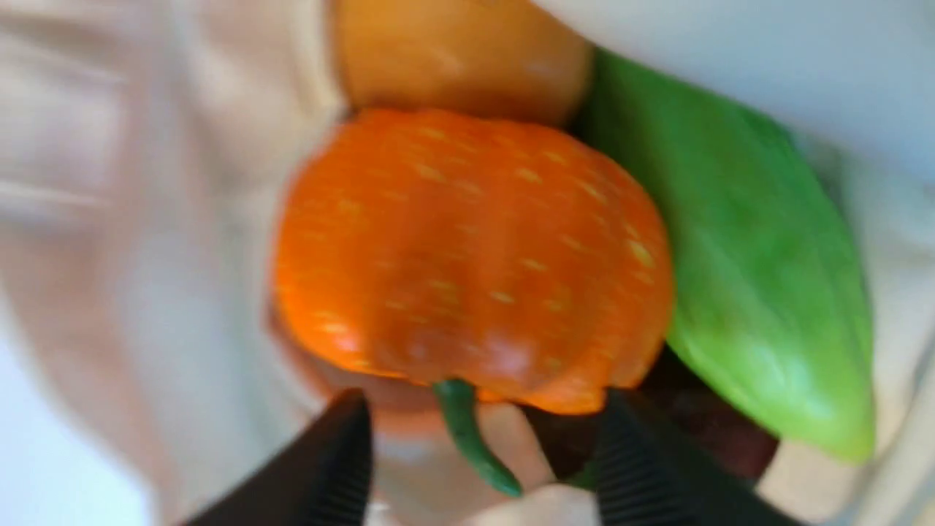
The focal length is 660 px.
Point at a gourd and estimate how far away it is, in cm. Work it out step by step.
Position in the image: (745, 292)
Edges: (675, 280), (837, 209)
Size in the image = sqrt((837 - 675)**2 + (280 - 209)**2) = 177 px
Physical size ~ 4.0 cm
Depth = focal length * physical size / size in the image = 660 * 4.0 / 177 = 14.9 cm
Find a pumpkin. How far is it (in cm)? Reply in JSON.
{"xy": [467, 256], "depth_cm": 12.9}
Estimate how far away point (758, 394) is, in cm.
16.0
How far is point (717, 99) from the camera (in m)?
0.148
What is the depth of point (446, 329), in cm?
12.9
